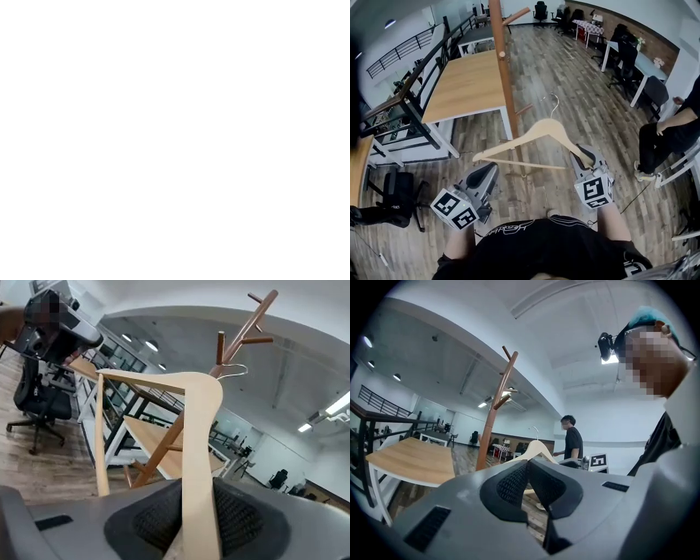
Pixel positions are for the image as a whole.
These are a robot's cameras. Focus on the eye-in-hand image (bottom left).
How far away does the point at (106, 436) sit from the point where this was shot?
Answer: 171.0 centimeters
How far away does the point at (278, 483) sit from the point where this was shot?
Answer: 396.6 centimeters
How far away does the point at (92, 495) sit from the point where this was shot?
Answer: 111.8 centimeters
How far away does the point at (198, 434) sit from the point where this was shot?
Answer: 11.7 centimeters
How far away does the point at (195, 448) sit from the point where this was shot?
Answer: 11.1 centimeters
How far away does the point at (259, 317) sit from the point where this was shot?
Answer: 31.2 centimeters
